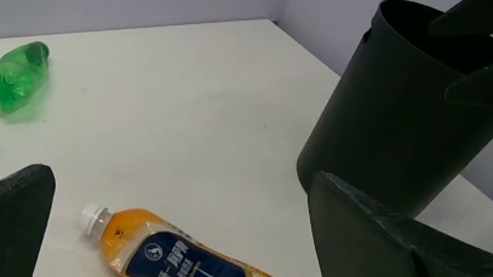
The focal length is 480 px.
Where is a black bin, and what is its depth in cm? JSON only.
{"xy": [405, 122], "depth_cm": 52.0}
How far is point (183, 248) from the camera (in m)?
0.437
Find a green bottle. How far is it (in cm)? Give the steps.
Position in the image: (13, 76)
Endpoints: (3, 55), (32, 100)
Size in pixels = sqrt((32 - 3)^2 + (100 - 55)^2) = 54 px
Real size: about 6.2 cm
Distance from the camera = focal length * real size / size in pixels = 480 * 6.2 / 54 = 55.1 cm
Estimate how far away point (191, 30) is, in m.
0.910
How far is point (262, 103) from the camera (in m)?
0.788
